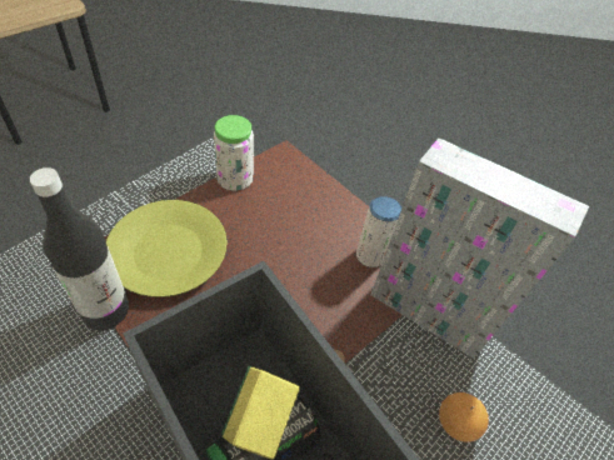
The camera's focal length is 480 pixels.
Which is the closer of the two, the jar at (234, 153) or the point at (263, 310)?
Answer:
The point at (263, 310)
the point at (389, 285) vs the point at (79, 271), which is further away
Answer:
The point at (389, 285)
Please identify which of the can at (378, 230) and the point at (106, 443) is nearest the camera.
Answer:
The point at (106, 443)
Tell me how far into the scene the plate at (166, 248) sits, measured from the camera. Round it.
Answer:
0.85 meters
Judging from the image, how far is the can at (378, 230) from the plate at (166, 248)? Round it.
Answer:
0.37 meters
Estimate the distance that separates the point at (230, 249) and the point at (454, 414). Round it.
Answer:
0.44 meters
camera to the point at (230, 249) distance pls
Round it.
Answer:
0.87 meters
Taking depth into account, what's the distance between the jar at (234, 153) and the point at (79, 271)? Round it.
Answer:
0.36 meters
